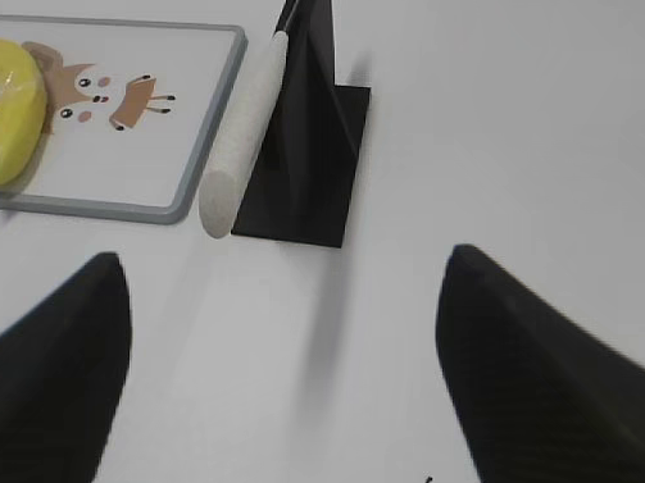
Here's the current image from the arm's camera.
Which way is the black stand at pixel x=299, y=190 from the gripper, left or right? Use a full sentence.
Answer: To line up with the black stand at pixel x=299, y=190, the gripper must shift right.
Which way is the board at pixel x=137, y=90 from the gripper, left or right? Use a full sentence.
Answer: To line up with the board at pixel x=137, y=90, the gripper must shift left.
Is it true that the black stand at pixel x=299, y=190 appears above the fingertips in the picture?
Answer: Yes.
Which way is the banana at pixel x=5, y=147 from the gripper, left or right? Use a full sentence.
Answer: To line up with the banana at pixel x=5, y=147, the gripper must shift left.
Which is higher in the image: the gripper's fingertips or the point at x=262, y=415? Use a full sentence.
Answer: In the image, the gripper's fingertips appear higher than the point at x=262, y=415.
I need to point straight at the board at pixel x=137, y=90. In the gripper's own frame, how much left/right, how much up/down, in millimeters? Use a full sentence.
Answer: Move the gripper 119 mm to the left and 87 mm down.
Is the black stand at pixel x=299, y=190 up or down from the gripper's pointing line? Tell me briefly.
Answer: The gripper should go down.
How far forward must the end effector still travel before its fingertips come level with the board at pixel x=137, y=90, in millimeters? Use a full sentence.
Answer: The axial distance from the jaws to the board at pixel x=137, y=90 is 422 mm.
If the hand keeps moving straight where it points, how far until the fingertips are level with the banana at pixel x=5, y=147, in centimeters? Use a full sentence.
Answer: To be level with the banana at pixel x=5, y=147, the gripper must still advance 33.5 cm.
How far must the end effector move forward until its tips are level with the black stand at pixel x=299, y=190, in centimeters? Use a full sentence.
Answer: In the pointing direction, the distance still to close between the jaws and the black stand at pixel x=299, y=190 is 26.8 cm.
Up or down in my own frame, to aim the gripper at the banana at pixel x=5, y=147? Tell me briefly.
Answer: Move down.
